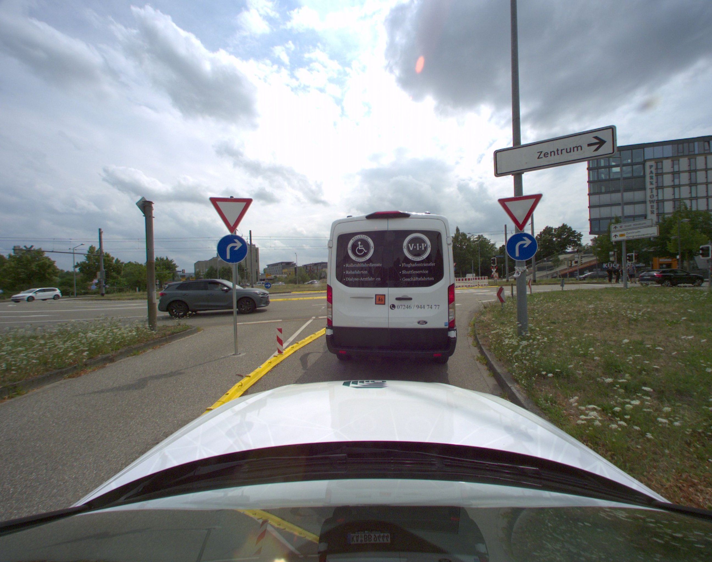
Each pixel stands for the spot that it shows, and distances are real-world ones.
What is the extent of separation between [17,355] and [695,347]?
40.5 feet

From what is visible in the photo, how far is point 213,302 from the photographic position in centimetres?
1148

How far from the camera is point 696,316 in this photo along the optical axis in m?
7.21

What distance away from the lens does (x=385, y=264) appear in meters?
3.89

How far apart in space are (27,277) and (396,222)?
232 feet

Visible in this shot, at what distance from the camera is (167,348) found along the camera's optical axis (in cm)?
609

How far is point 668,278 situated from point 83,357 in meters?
34.2

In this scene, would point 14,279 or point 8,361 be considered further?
point 14,279

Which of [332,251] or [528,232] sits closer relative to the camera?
[332,251]

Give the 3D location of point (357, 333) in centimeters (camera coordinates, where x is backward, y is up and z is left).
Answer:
(-409, -81, 5)

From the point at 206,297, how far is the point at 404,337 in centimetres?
1044

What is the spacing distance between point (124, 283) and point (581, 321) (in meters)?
94.7

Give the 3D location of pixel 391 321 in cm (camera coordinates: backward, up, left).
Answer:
(-386, -61, -44)

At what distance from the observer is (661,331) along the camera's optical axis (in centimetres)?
574

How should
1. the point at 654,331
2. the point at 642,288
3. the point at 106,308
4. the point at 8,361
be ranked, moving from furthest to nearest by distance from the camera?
1. the point at 642,288
2. the point at 106,308
3. the point at 654,331
4. the point at 8,361

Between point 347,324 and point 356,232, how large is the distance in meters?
1.40

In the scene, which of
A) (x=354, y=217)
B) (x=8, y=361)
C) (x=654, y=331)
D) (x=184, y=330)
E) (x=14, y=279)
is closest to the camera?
(x=354, y=217)

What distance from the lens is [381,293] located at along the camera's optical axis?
3.97 m

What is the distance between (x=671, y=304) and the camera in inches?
391

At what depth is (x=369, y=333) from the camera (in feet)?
13.2

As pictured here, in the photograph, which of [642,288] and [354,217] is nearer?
[354,217]

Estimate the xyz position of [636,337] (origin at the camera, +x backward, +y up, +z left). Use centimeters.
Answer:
(-529, -113, -547)

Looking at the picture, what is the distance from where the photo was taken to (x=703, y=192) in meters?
56.7
